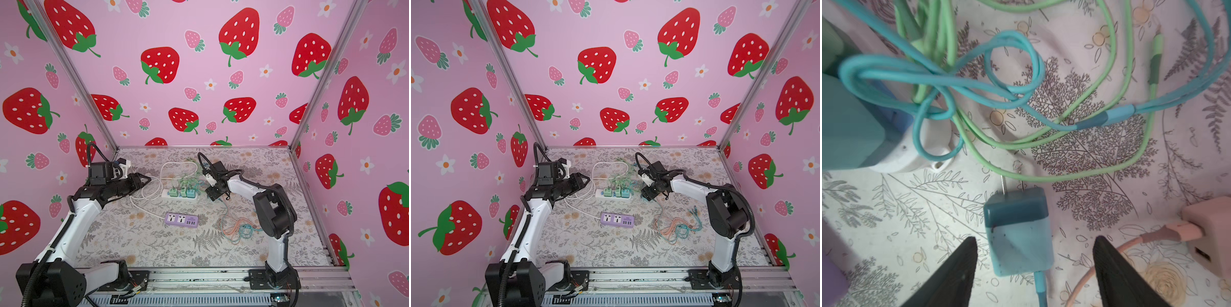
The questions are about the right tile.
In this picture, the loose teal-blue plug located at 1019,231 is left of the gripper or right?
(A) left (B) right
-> A
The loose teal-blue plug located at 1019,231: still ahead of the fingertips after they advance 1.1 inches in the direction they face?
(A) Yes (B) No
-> B
